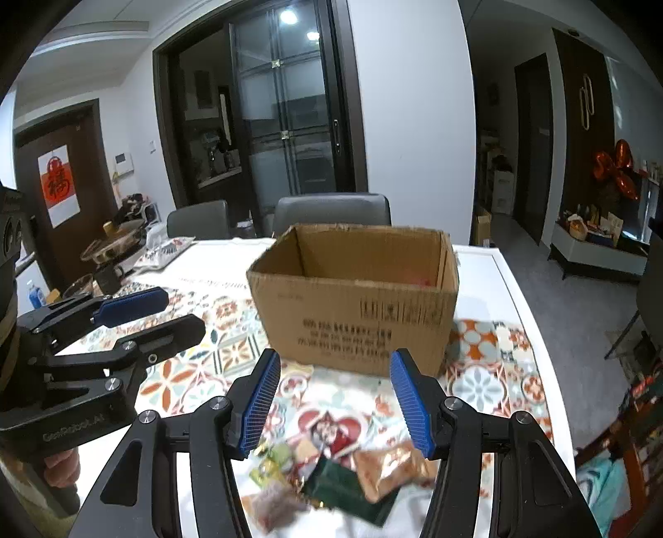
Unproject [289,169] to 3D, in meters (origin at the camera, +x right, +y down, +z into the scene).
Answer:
(-0.301, -0.755, 1.519)

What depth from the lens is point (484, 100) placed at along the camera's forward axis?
2.622 m

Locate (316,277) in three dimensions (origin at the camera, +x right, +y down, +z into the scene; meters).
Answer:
(-0.033, -0.013, 0.440)

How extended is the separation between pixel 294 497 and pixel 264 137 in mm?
1754

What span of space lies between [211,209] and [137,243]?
341 mm

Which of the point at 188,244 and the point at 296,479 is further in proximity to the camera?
the point at 188,244

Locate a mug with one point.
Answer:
(110, 275)

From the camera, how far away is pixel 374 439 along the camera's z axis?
0.827 ft

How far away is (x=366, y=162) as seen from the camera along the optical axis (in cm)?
127.3

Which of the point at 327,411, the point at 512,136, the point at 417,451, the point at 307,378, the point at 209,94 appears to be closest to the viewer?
the point at 417,451

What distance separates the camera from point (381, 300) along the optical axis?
0.804 feet

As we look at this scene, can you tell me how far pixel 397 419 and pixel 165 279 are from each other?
0.721 m

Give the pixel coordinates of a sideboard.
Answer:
(599, 259)

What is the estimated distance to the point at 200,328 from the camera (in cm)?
12.7

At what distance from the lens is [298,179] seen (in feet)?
5.083

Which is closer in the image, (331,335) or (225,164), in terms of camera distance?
(331,335)

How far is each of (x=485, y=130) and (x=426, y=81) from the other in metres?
2.953

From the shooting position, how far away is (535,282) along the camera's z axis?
1602 millimetres

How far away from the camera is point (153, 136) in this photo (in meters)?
1.431
